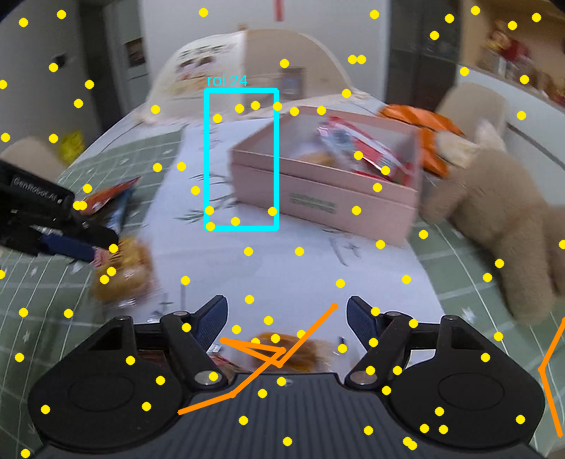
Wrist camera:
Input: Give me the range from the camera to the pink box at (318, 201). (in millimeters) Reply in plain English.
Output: The distance between the camera and the pink box at (318, 201) comes out to 259 mm.
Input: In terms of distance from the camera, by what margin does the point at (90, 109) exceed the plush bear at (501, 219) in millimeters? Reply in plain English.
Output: The point at (90, 109) is farther from the camera than the plush bear at (501, 219) by 1956 mm.
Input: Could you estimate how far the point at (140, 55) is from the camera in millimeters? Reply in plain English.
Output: In this image, the depth of the point at (140, 55) is roughly 2751 mm.
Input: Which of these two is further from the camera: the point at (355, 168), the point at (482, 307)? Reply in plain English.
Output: Checking the point at (355, 168) against the point at (482, 307), the farther from the camera turns out to be the point at (355, 168).
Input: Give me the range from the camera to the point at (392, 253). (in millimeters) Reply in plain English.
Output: The camera depth at the point at (392, 253) is 244 mm.
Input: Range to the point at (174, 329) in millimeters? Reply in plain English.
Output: The photo places the point at (174, 329) at a depth of 77 mm.
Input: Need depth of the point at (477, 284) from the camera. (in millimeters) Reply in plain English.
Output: The photo places the point at (477, 284) at a depth of 209 mm.
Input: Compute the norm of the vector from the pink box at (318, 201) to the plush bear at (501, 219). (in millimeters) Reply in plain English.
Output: A straight line from the pink box at (318, 201) to the plush bear at (501, 219) would be 190 mm long.
